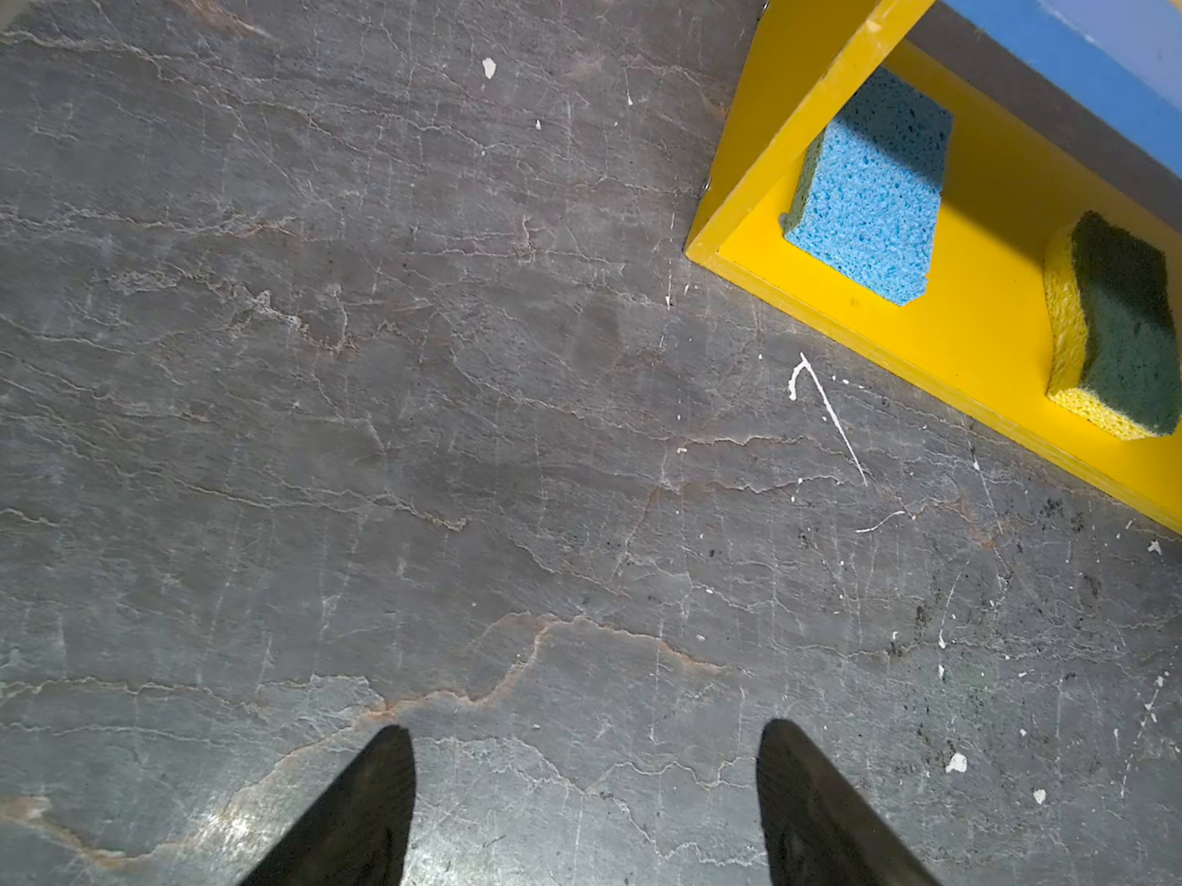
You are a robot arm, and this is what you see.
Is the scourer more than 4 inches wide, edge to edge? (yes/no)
no
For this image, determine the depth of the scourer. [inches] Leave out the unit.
11.5
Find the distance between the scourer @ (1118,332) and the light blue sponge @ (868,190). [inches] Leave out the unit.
6.4
